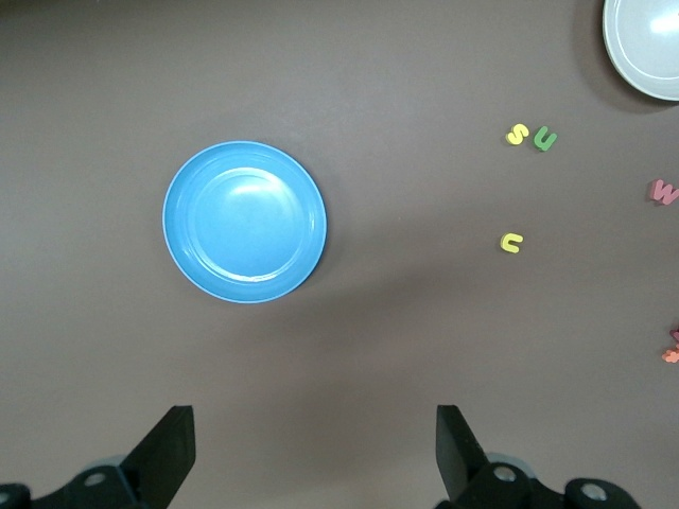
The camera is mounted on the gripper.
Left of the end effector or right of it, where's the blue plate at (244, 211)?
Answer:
left
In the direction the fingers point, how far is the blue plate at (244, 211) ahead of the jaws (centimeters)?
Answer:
35.7
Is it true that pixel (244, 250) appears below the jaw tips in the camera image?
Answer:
no
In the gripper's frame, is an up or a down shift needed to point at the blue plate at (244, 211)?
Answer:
up
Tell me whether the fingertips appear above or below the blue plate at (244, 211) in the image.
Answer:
below
